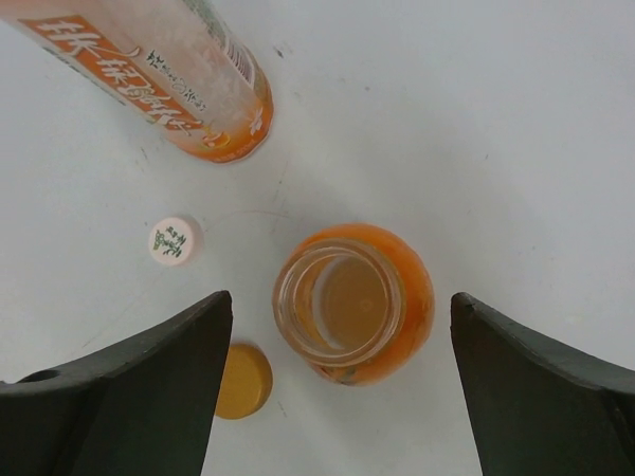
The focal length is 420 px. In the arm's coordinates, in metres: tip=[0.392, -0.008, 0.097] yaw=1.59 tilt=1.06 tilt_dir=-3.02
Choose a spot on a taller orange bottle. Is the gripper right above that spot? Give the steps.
Taller orange bottle: pixel (165, 57)
Where the gripper would land: (368, 311)
Gap right in the picture: about -0.058 m
Gap up in the picture: about 0.087 m
Picture right, in the arm's axes = (cos(yaw), sin(yaw)) = (cos(1.59), sin(1.59)) = (-0.019, 1.000)
Picture up, in the arm's axes = (-sin(yaw), cos(yaw)) = (-1.000, -0.019)
Move = gap right * picture right + gap up * picture up = -0.058 * (-0.019, 1.000) + 0.087 * (-1.000, -0.019) = (-0.086, -0.060) m
New position = tip + move = (0.392, -0.008) + (-0.086, -0.060) = (0.306, -0.068) m
Length of the move = sqrt((-0.086)^2 + (-0.060)^2) = 0.105 m
Lined up (within 0.02 m)? 0.105 >= 0.02, so no
